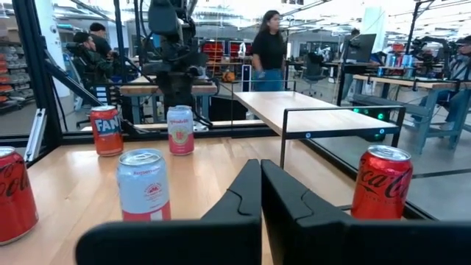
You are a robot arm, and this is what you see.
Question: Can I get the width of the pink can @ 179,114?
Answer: Around 6.2 cm.

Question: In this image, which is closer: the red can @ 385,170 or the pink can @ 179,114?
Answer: The red can.

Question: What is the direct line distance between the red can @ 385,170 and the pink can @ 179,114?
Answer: Around 43.9 cm.

